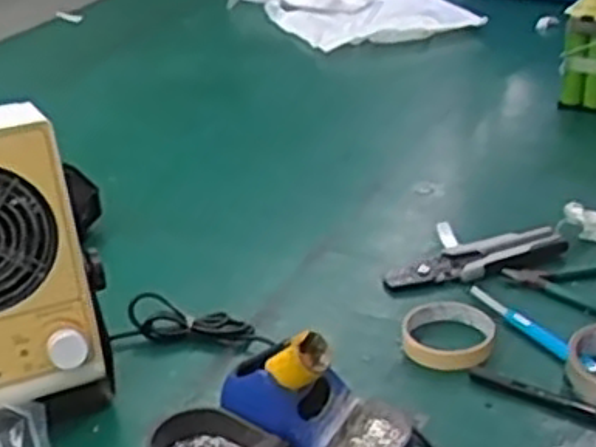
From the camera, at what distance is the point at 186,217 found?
106.8 centimetres

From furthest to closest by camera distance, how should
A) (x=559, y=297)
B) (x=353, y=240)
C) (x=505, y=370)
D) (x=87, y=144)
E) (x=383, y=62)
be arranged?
(x=383, y=62) > (x=87, y=144) > (x=353, y=240) > (x=559, y=297) > (x=505, y=370)

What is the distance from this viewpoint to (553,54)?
154.1 cm

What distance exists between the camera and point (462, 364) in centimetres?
79.6

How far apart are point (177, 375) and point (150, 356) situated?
35mm

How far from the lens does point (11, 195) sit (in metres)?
0.69

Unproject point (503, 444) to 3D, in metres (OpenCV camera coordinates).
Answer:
(0.160, 0.172, 0.711)

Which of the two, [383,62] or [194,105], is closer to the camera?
[194,105]

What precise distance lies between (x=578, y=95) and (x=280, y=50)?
49.9 centimetres

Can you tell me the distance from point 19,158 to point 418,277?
1.356 feet

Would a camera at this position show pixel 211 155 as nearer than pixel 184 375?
No

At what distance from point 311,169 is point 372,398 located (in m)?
0.48

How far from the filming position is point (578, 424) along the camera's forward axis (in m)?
0.72

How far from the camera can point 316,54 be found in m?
1.51

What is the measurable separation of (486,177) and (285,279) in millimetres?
360

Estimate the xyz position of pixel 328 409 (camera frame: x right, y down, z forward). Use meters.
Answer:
(0.024, 0.146, 0.726)

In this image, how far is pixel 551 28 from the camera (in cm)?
163.0

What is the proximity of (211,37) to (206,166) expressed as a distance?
467mm

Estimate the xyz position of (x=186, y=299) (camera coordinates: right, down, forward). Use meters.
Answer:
(-0.116, 0.080, 0.983)

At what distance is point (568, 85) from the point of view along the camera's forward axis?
51.02 inches

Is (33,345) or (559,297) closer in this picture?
(33,345)

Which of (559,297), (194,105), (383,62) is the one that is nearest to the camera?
(559,297)

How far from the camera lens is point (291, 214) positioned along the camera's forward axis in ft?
3.57
